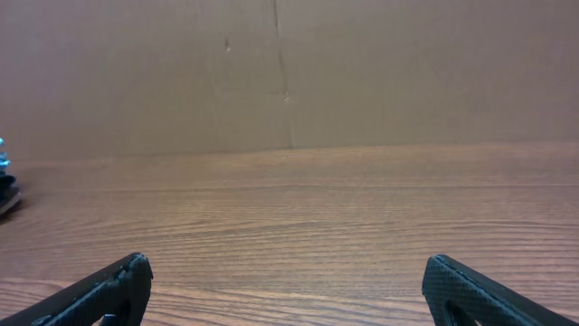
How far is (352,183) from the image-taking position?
49.4 centimetres

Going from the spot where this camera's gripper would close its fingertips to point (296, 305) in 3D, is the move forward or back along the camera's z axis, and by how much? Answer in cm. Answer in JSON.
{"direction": "forward", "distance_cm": 19.9}

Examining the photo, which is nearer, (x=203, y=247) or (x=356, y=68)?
(x=203, y=247)

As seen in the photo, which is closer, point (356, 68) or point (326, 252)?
point (326, 252)

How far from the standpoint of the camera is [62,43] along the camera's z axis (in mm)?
605

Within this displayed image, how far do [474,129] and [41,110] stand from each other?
0.96 meters

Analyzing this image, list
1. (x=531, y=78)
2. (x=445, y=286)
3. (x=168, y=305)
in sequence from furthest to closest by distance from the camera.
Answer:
(x=531, y=78) > (x=168, y=305) > (x=445, y=286)

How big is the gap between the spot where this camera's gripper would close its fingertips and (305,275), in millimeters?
251

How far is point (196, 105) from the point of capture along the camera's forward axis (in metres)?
0.63

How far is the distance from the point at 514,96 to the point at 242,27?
52.2cm

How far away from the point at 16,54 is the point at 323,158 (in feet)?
2.29

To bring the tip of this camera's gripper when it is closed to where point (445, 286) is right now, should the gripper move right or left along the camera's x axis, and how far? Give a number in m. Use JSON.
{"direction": "right", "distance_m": 0.046}

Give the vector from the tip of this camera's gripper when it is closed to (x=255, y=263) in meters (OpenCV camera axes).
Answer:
(-0.037, 0.087, 0.258)

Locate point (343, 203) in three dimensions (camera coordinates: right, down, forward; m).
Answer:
(0.085, 0.063, 0.445)

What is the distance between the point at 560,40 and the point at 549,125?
154mm

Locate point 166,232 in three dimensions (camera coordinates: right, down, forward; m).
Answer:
(-0.176, 0.103, 0.427)

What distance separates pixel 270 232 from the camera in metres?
0.40

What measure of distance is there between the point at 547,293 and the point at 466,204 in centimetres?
15.0

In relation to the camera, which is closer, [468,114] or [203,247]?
[203,247]

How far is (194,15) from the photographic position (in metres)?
0.55

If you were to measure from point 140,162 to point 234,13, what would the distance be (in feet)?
1.30

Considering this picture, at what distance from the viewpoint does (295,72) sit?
0.57 meters

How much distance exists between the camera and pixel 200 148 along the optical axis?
68.0cm

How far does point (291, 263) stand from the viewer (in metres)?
0.34

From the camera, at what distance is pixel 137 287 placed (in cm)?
8.8

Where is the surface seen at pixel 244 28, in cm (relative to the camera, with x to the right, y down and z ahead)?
(-7.9, -25.0, 54.8)

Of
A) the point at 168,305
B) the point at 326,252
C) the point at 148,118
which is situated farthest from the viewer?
the point at 148,118
